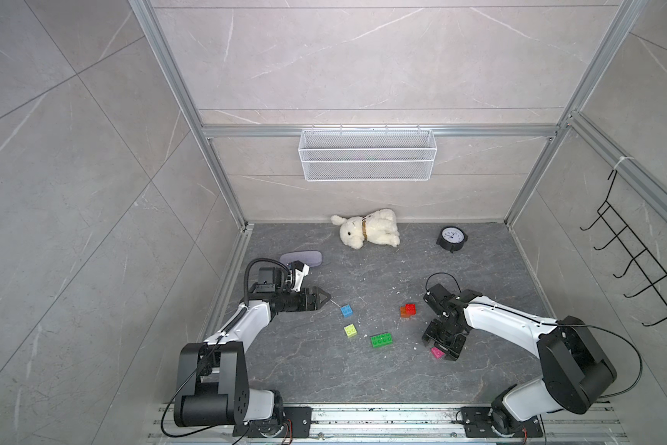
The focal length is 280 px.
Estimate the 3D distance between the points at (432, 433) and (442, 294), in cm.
37.1
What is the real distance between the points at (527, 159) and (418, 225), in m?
0.47
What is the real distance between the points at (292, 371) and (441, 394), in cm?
43.9
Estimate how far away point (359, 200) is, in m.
1.18
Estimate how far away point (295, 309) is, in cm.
79.1
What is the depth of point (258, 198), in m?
1.17
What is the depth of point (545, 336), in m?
0.47
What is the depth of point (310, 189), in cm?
114.0
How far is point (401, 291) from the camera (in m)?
1.02
